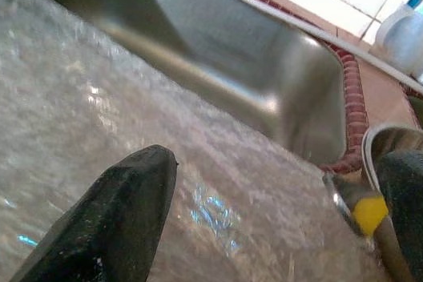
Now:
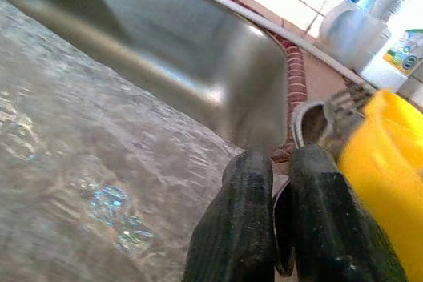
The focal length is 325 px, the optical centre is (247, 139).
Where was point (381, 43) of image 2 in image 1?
out of view
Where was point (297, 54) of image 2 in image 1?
[353, 63]
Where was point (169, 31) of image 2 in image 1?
[227, 45]
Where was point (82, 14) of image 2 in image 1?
[149, 33]
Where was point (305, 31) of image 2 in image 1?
[360, 38]
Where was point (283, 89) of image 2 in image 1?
[340, 99]
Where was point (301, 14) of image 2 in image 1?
[356, 22]
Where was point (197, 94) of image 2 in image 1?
[252, 103]
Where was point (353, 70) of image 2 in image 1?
[412, 76]
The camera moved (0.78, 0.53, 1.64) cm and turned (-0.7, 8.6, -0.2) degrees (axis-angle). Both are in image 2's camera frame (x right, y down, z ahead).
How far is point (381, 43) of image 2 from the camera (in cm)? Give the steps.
Same point in image 1: out of view, so can't triangulate
Depth ≈ 43.8 cm
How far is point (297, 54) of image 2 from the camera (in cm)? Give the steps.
Same point in image 1: (353, 63)
Lens distortion: small
Without the rotation = (353, 63) rotated by (0.7, -8.6, 0.2) degrees = (302, 62)
Shift in y = 62 - 54 = 8 px, too small to triangulate
Depth ≈ 39.2 cm
